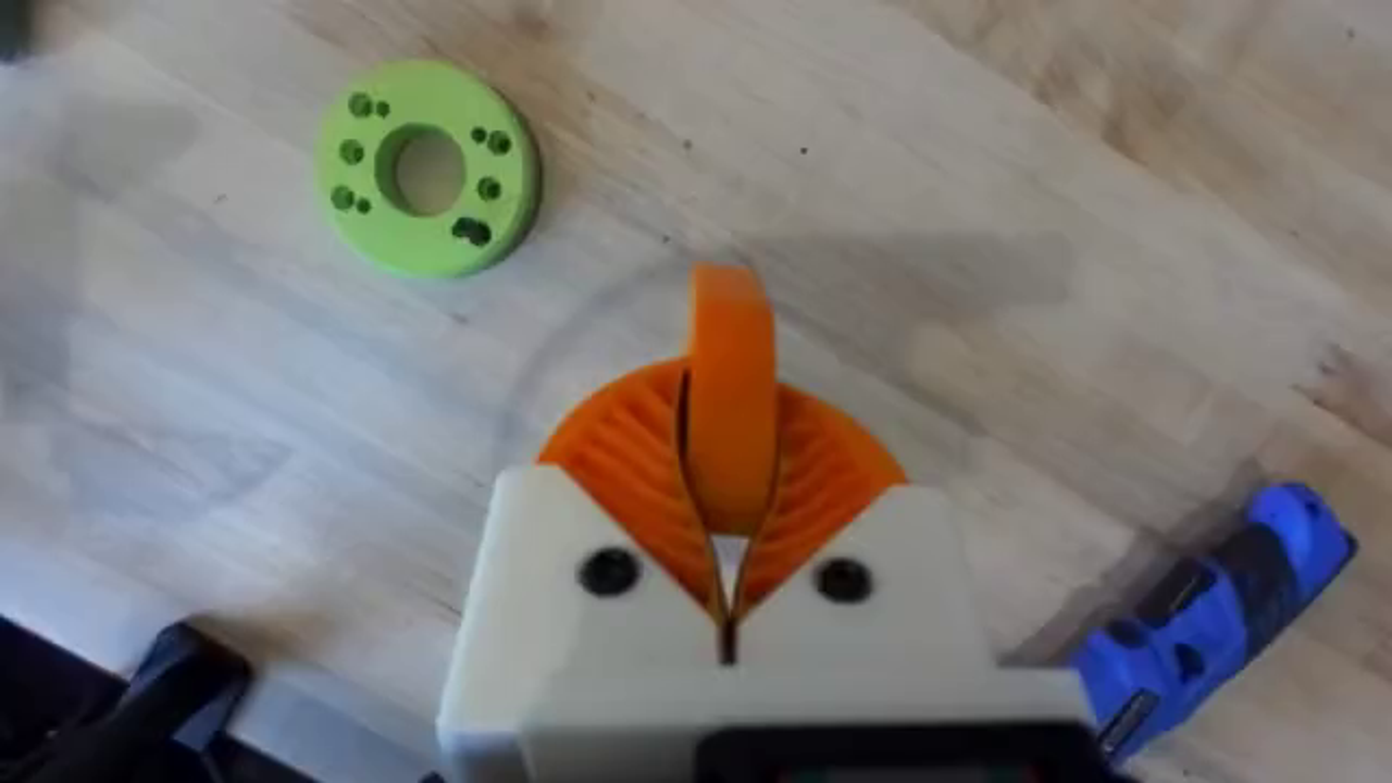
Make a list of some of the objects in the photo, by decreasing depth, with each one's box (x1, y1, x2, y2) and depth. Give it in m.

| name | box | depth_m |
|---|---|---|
| blue and black tool | [1070, 483, 1357, 763] | 0.334 |
| green plastic ring | [315, 61, 539, 276] | 0.322 |

